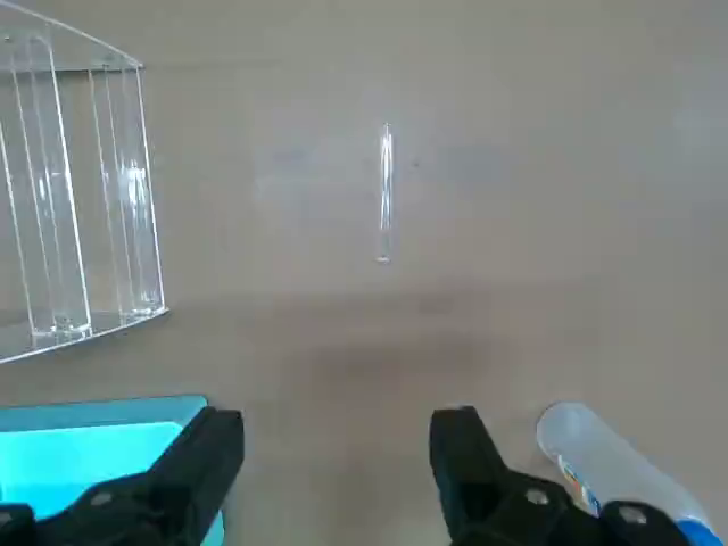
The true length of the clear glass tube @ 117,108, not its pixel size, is three hundred nine millimetres.
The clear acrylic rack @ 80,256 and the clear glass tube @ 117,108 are one hundred ninety-six millimetres apart.
